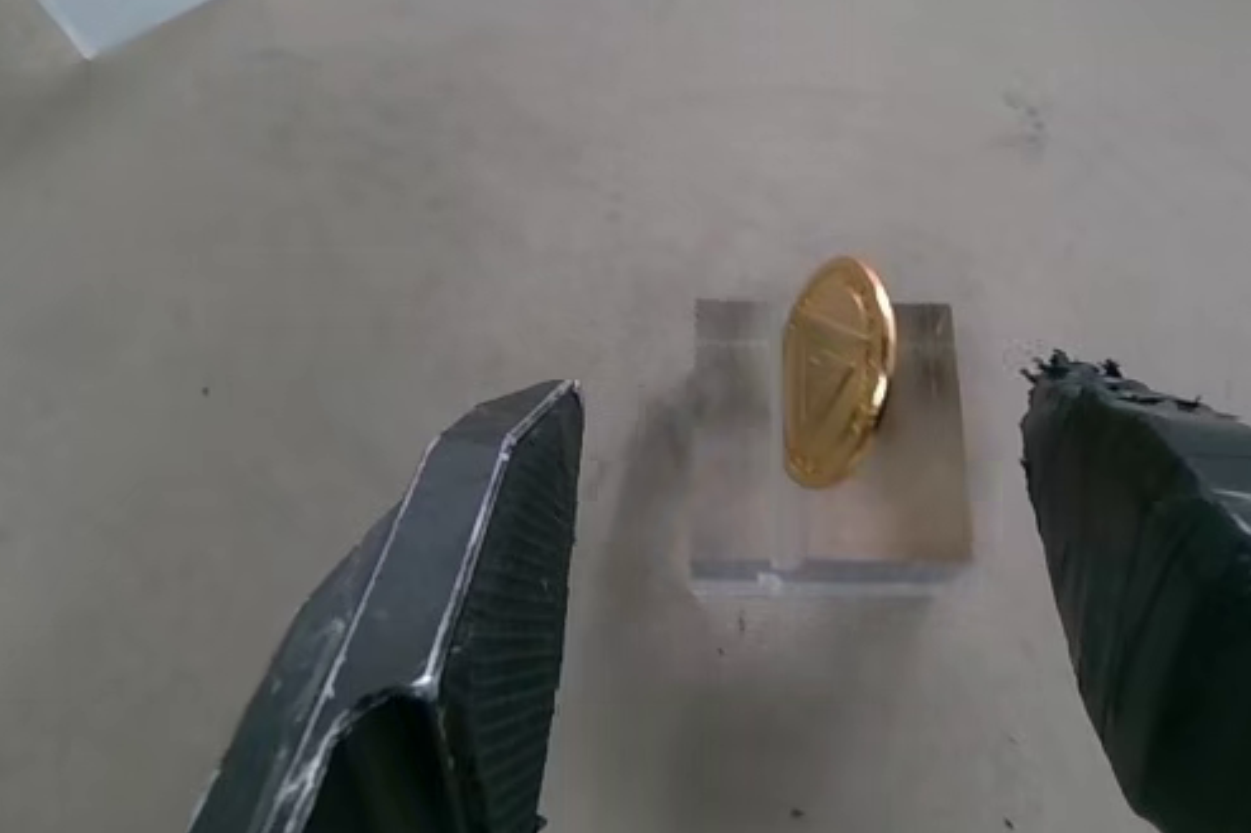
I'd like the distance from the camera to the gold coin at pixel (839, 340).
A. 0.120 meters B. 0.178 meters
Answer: A
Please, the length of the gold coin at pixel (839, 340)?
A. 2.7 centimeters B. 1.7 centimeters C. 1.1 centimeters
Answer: A
